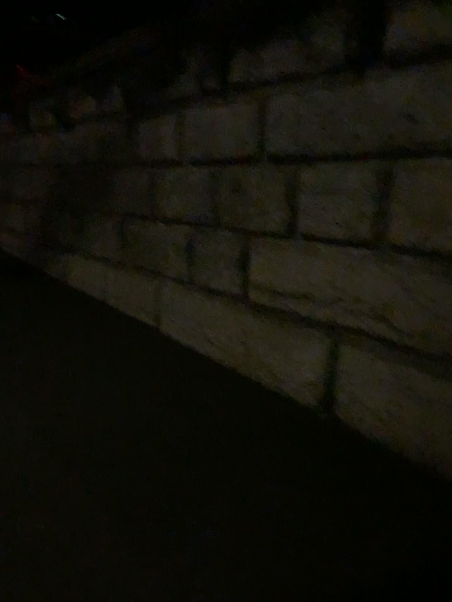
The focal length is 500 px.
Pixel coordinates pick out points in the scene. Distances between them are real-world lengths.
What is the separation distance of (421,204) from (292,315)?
99 cm

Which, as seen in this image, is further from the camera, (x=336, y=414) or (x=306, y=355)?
(x=306, y=355)

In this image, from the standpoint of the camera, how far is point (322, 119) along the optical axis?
8.83 feet

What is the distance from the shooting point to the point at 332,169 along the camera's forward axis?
105 inches

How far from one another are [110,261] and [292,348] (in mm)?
2212

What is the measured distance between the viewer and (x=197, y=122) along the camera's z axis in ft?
11.7

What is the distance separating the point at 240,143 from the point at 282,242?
731 millimetres

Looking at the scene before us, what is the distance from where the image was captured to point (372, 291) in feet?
8.51

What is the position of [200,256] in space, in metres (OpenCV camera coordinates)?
(-0.19, -0.28, 3.72)

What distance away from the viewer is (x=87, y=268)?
4.93m

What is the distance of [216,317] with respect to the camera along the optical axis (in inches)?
141

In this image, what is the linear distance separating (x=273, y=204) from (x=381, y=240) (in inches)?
30.0

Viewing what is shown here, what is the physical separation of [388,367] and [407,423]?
29cm

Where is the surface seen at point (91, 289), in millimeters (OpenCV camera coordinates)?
(-1311, -51, 4930)

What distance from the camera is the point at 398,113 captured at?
7.82ft

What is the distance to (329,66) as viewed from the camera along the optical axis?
2.66 m

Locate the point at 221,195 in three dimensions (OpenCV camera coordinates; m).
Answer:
(-0.03, -0.69, 3.46)

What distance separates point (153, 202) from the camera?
13.4 feet

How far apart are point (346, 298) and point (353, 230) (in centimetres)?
37
